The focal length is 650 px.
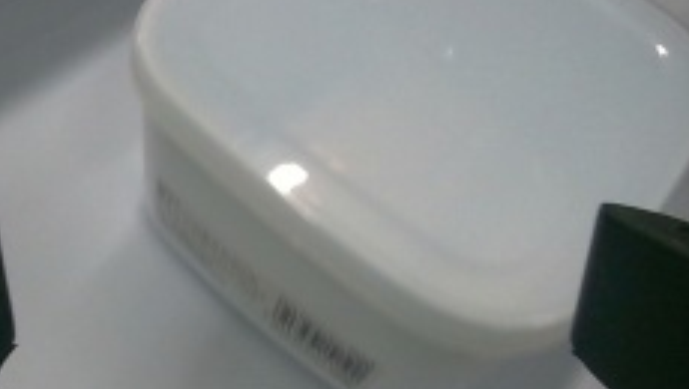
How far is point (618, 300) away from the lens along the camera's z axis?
9.7cm

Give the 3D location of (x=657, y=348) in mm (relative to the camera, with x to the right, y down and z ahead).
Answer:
(40, 20, 90)

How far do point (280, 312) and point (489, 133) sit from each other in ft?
0.22

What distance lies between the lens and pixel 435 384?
0.16m

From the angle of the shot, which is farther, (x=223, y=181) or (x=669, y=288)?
(x=223, y=181)

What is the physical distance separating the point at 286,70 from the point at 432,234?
0.05 meters

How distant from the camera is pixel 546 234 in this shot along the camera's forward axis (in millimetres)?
143

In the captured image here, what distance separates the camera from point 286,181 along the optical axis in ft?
0.43

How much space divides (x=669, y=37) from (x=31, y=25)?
0.20 meters

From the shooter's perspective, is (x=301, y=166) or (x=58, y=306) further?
(x=58, y=306)

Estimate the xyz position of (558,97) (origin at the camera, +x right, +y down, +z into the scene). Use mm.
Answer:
(50, -23, 167)

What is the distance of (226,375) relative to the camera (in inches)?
6.44

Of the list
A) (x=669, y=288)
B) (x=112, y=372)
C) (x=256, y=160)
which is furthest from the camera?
(x=112, y=372)

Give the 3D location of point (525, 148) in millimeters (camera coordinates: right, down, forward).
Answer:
(40, -10, 155)

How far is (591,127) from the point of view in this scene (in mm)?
164

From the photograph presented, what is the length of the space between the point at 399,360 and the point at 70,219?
100mm

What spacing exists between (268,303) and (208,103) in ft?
0.18

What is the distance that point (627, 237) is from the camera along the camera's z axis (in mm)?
95

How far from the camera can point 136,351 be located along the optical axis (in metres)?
0.16

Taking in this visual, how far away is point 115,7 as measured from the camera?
0.763ft

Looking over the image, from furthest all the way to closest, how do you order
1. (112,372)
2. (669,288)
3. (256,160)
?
1. (112,372)
2. (256,160)
3. (669,288)

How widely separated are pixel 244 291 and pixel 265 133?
0.05 m

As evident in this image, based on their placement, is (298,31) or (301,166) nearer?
(301,166)
